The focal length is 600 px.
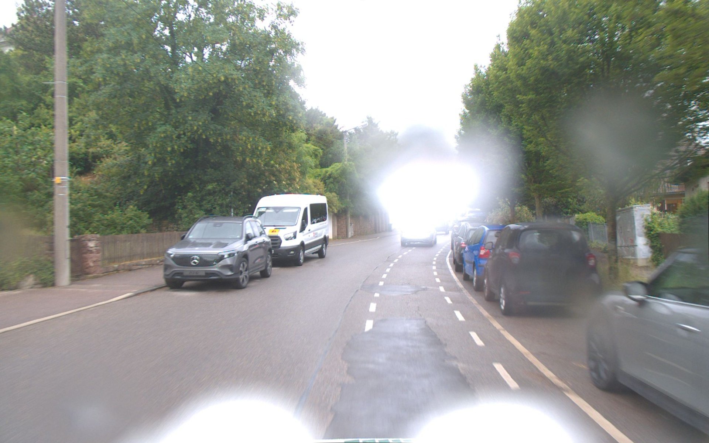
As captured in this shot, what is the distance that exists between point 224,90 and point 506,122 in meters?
12.1

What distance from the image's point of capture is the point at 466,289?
1397 centimetres

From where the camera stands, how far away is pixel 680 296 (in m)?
4.83

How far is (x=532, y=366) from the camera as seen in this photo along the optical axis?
6.74m

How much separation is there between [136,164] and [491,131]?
15.7 meters

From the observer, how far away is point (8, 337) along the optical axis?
8253 mm

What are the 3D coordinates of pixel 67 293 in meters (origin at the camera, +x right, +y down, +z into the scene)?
(-6.27, 1.53, 12.74)

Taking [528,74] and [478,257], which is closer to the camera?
[528,74]

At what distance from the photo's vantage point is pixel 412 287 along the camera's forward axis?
1450 centimetres

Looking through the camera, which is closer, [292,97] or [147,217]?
[147,217]

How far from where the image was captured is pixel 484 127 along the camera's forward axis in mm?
22946

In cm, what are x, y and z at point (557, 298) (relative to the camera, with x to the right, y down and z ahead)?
(327, 127, 990)

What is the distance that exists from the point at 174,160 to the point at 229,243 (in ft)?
35.7

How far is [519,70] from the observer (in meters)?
11.8

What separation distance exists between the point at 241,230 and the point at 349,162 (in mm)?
33691

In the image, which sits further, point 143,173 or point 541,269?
point 143,173

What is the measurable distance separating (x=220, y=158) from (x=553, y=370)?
21.7 m

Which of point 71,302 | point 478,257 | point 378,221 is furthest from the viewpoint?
point 378,221

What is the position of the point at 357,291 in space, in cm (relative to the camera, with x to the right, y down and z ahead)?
(-6, 157, 1327)

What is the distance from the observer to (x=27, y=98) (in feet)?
120

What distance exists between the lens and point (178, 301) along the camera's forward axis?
39.4 feet

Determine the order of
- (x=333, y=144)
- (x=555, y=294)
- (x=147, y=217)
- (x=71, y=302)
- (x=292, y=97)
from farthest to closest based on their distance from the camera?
(x=333, y=144), (x=292, y=97), (x=147, y=217), (x=71, y=302), (x=555, y=294)

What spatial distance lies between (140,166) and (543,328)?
22.0m
